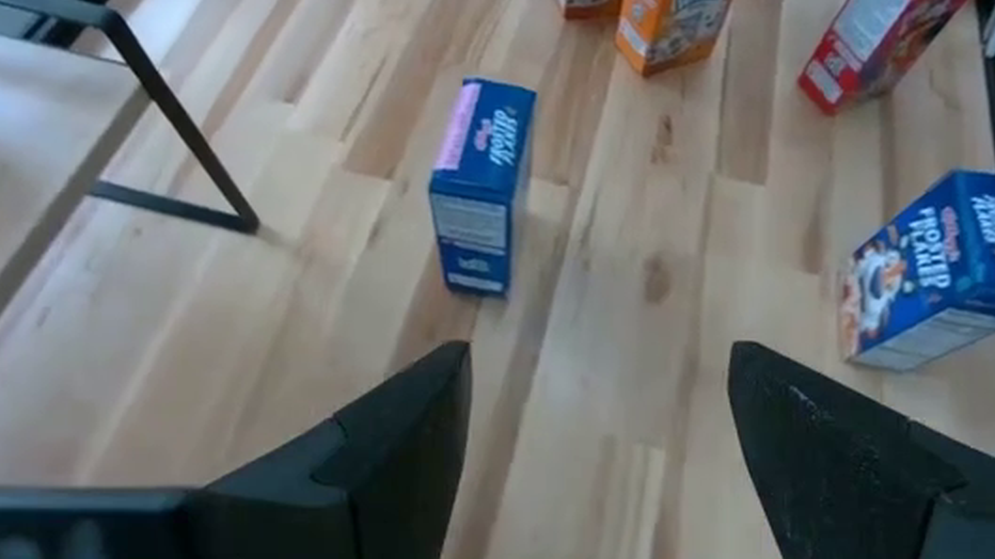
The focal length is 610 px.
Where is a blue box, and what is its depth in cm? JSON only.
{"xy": [948, 275], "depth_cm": 31.2}
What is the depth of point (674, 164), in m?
0.460
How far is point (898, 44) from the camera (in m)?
0.440
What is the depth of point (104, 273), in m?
0.385
